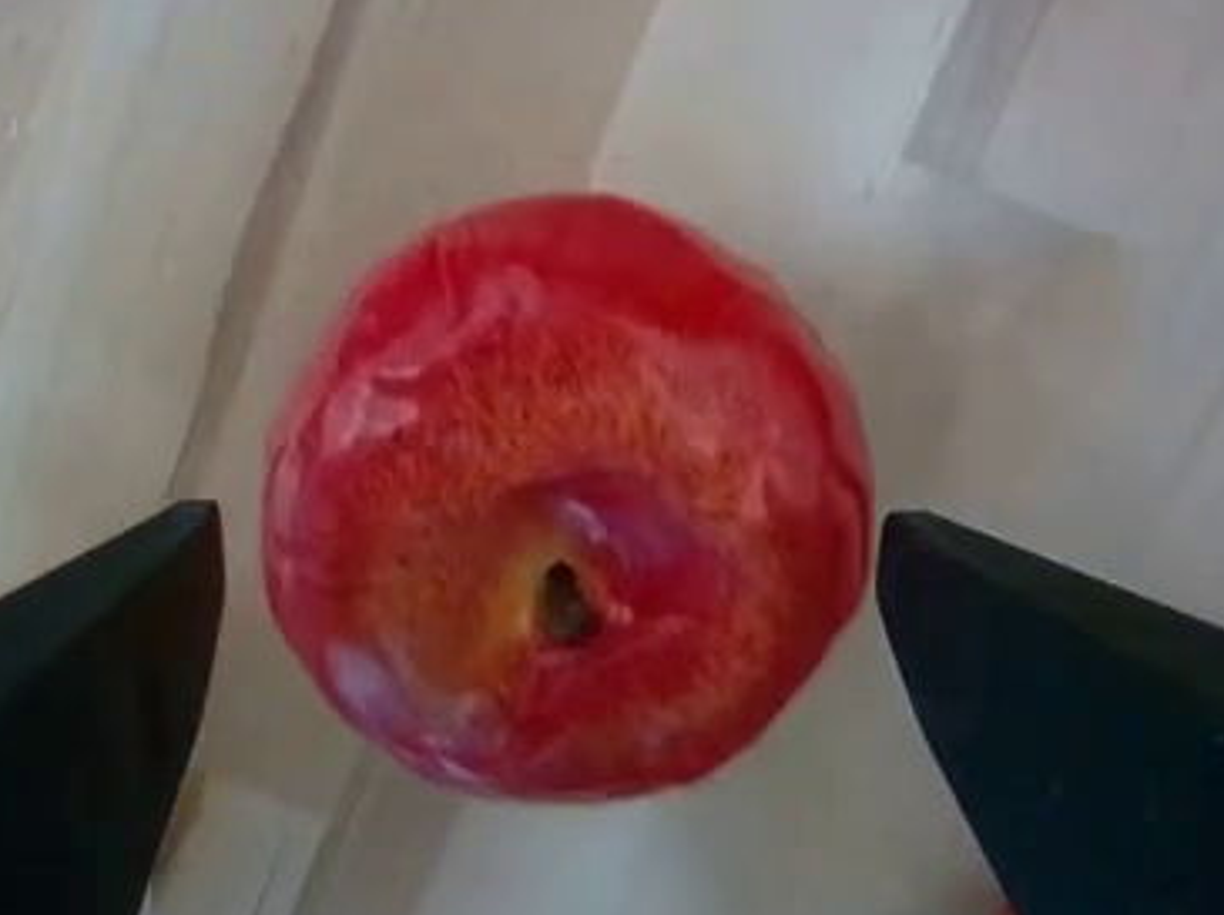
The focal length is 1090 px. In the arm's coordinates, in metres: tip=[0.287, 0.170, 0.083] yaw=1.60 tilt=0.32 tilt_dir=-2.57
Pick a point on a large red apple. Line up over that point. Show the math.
Large red apple: pixel (568, 524)
Going straight down, the gripper lands at: (561, 534)
Offset right in the image ≈ 0.001 m
Offset up in the image ≈ 0.001 m
Image right, in the arm's axes = (cos(yaw), sin(yaw)) = (cos(1.60), sin(1.60)) = (-0.029, 1.000)
Image up, in the arm's axes = (-sin(yaw), cos(yaw)) = (-1.000, -0.029)
Move = offset right × image right + offset up × image up = 0.001 × (-0.029, 1.000) + 0.001 × (-1.000, -0.029) = (-0.001, 0.001) m
Goal = tip + move = (0.287, 0.170) + (-0.001, 0.001) = (0.286, 0.171) m
Length of the move = √((-0.001)² + 0.001²) = 0.001 m
Lined up already (within 0.02 m)? 0.001 < 0.02, so yes
